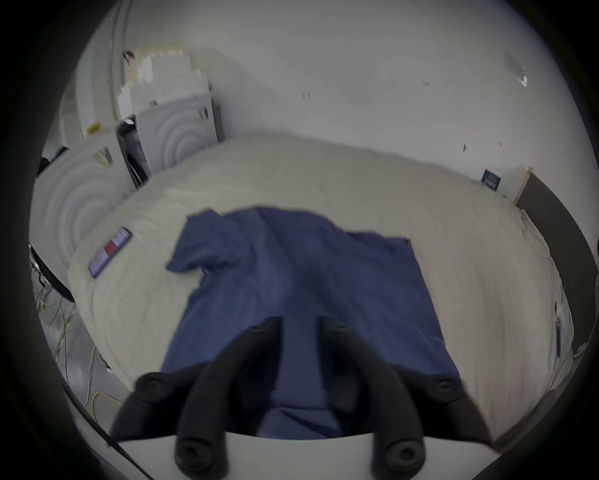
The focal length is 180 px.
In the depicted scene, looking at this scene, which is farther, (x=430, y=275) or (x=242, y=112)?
(x=242, y=112)

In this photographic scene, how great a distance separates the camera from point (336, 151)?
28.35 inches

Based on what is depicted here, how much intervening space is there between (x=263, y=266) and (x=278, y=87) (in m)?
1.08

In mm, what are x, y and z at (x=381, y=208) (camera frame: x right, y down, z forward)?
(202, -80, 406)

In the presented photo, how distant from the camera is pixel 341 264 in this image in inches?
10.82

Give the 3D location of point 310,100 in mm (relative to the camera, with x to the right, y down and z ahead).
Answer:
(60, -800, 809)

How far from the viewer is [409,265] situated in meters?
0.28

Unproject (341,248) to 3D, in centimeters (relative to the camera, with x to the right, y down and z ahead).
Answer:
(7.1, 1.4, 29.6)

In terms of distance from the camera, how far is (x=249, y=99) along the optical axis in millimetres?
877

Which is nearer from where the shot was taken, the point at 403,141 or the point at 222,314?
the point at 222,314

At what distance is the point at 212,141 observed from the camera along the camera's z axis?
971 millimetres

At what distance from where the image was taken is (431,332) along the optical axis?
19.7 cm

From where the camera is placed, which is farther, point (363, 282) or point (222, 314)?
point (363, 282)

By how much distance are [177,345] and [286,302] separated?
0.573 feet

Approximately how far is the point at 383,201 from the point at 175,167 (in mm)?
799

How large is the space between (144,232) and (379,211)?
588 millimetres

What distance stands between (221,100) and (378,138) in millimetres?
1079

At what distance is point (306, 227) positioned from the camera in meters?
0.33

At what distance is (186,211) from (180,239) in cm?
10.2

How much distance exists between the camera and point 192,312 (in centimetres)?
22.0

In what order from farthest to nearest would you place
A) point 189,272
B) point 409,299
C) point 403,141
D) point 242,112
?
point 242,112 → point 403,141 → point 189,272 → point 409,299

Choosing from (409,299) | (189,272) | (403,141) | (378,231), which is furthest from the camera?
(403,141)

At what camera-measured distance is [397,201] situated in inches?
17.12
